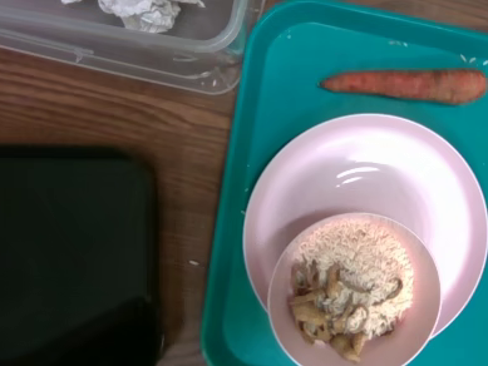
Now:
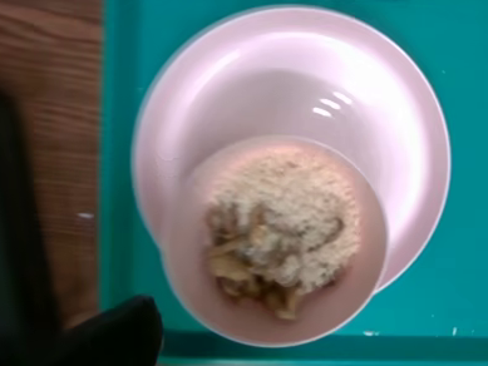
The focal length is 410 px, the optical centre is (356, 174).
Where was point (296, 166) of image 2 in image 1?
[366, 234]
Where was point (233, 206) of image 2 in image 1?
[314, 263]
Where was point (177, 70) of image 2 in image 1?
[283, 156]
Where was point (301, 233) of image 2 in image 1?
[369, 289]
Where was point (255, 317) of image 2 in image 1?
[327, 357]
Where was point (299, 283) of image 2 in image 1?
[363, 331]
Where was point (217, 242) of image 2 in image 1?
[300, 292]
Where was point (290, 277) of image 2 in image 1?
[357, 325]
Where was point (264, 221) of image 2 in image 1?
[340, 277]
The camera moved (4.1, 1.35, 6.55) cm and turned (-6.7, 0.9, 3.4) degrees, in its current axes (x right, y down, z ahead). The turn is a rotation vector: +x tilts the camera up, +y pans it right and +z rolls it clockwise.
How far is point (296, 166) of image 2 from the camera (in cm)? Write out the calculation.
Match in image 1: (366, 234)
Lens distortion: small
With the camera's turn undone = (366, 234) rotated by (6.7, -0.9, -3.4) degrees = (362, 185)
Disparity in x = 362 - 296 = 66 px
Pixels from centre = 362 - 356 = 6 px
Depth = (focal length * move right - pixels from centre * move ahead) / disparity = (410 * 4.1 - 6 * 6.55) / 66 = (1681 - 39.3) / 66 = 1641.7 / 66 = 24.9 cm
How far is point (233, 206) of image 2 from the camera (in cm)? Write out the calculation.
Match in image 1: (314, 263)
Lens distortion: small
With the camera's turn undone = (314, 263) rotated by (6.7, -0.9, -3.4) degrees = (312, 216)
Disparity in x = 312 - 233 = 79 px
Pixels from centre = 312 - 356 = -44 px
Depth = (focal length * move right - pixels from centre * move ahead) / disparity = (410 * 4.1 - (-44) * 6.55) / 79 = (1681 - (-288.2)) / 79 = 1969.2 / 79 = 24.9 cm
